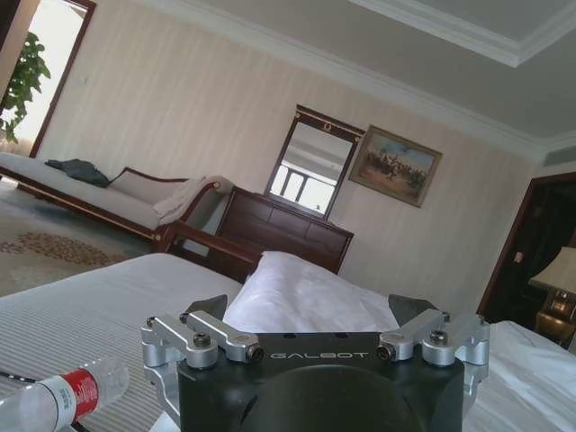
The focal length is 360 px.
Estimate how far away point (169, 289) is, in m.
1.125
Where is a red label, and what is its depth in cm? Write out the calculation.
Position in the image: (81, 380)
Edges: (76, 370), (88, 413)
Size in pixels = sqrt((88 - 76)^2 + (413 - 370)^2) = 45 px
Real size: about 5.5 cm
Distance from the camera = focal length * real size / size in pixels = 360 * 5.5 / 45 = 44.0 cm
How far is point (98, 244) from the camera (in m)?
2.798
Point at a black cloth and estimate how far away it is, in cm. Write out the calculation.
Position in the image: (78, 170)
Edges: (50, 160), (108, 179)
Size in pixels = sqrt((108 - 50)^2 + (179 - 160)^2) = 61 px
Real size: about 53.7 cm
Distance from the camera = focal length * real size / size in pixels = 360 * 53.7 / 61 = 316.9 cm
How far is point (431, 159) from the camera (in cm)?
362.9
